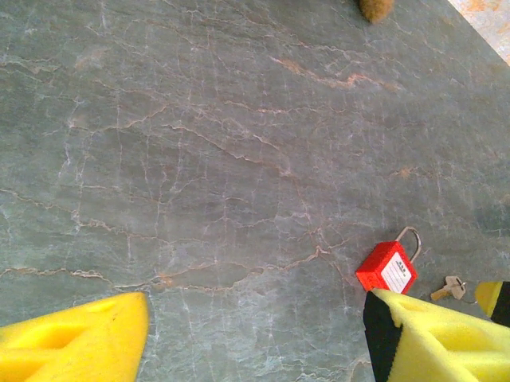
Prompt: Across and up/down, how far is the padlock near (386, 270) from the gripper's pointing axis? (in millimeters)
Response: You'd move 109 mm to the right and 98 mm down.

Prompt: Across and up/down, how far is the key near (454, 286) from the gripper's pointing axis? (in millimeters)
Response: The in-plane displacement from the gripper axis to the key near (454, 286) amounts to 214 mm to the right and 165 mm down.

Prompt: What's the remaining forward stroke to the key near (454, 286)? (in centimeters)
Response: About 18.9 cm.

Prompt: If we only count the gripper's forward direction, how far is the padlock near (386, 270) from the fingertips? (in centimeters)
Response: 13.6 cm along the approach axis.

